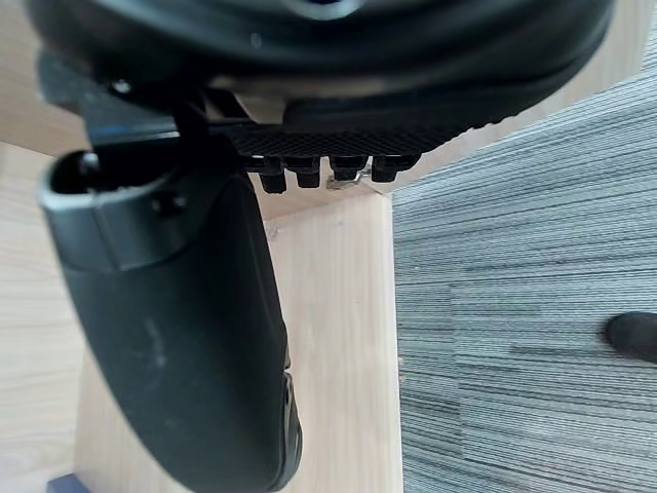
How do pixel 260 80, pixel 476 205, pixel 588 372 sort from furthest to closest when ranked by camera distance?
1. pixel 476 205
2. pixel 588 372
3. pixel 260 80

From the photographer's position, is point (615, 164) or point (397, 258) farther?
point (397, 258)

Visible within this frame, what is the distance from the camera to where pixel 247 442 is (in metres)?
0.067

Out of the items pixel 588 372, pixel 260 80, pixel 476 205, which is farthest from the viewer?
pixel 476 205

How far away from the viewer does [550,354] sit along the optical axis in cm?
50.8

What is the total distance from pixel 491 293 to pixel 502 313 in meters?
0.041

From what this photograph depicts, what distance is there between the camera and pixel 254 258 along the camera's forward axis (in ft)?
0.200

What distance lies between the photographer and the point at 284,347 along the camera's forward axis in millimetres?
82

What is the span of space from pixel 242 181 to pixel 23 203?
2.014 ft

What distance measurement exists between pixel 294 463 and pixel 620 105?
701mm

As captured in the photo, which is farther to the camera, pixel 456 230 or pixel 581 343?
pixel 456 230

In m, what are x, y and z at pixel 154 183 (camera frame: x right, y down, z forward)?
(-0.026, -0.010, 0.045)

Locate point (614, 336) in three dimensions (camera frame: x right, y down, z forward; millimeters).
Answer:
(419, 129, 453)

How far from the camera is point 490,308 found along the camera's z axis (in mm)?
576

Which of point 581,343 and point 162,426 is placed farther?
point 581,343

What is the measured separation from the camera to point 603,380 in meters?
0.464

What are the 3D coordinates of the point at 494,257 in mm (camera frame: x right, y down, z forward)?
(306, 14, 585)

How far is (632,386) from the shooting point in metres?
0.441

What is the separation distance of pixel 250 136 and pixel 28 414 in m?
0.632

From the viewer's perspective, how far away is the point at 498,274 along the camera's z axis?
57.6 centimetres

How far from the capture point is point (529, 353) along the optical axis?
528mm

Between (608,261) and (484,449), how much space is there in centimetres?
38.1

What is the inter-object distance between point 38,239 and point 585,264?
2.852 feet
